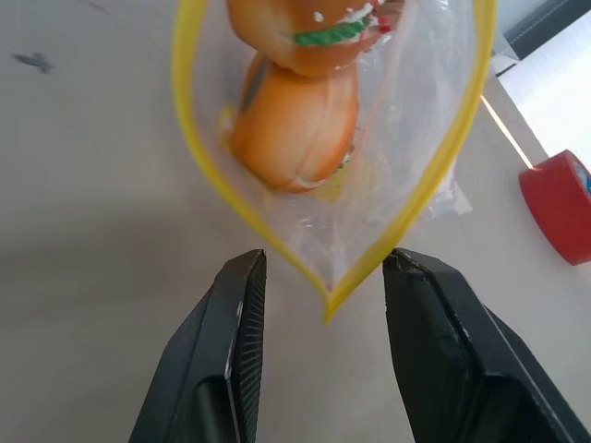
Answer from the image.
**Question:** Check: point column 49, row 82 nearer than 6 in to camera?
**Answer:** yep

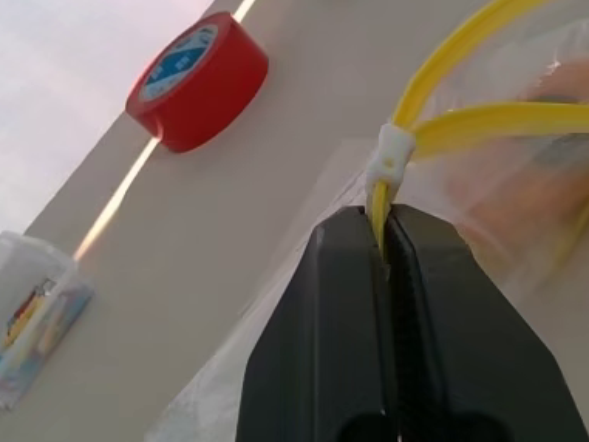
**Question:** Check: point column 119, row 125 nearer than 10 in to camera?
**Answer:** nope

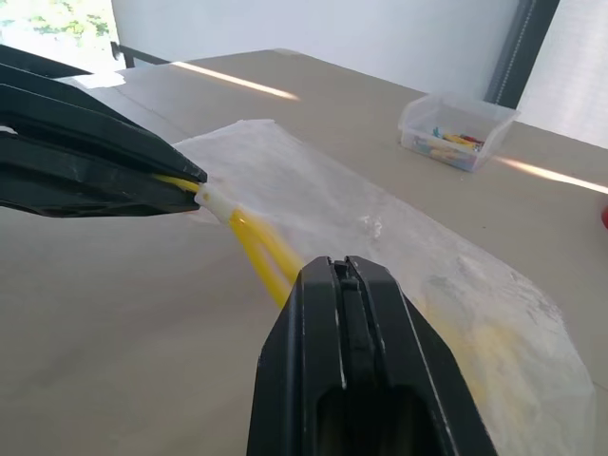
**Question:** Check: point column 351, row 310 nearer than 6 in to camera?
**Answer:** yep

